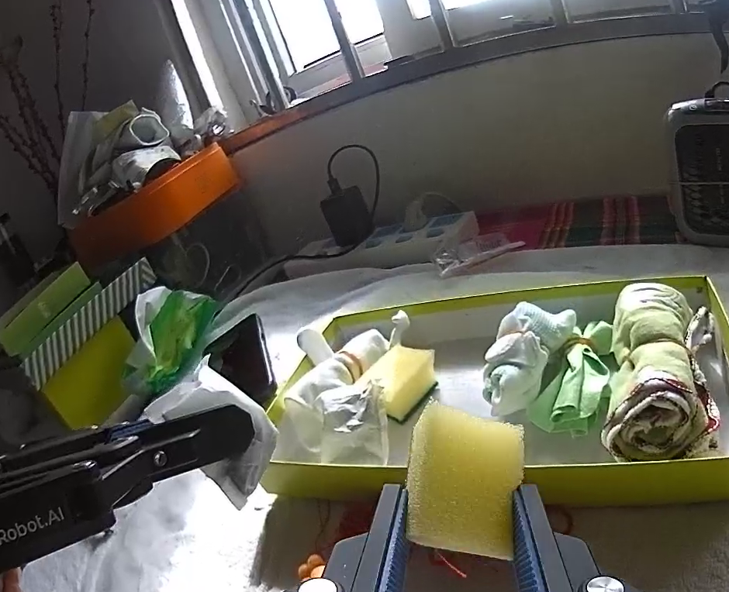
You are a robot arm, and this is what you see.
### How far apart, point to point, are the yellow sponge seen at 464,476 and the surface at 489,137? (in centimetres)
52.2 centimeters

### Work out how far the surface at 207,67 is from the camera's viewpoint. (in centimetres)
72.5 centimeters

### What depth does the camera see the yellow sponge seen at 464,476 at? (in centimetres)
10.8 centimeters

### With the surface at 589,314 as zero, what's the depth of the surface at 399,155? (in centimetres)
33.6 centimeters

### I need the actual distance from the surface at 399,155 to the surface at 207,67, not the on-screen one. (in centimetres)
39.4 centimeters

### Depth-wise, how much farther is the surface at 206,314 than the surface at 509,579? (in centimetres)
36.8 centimeters

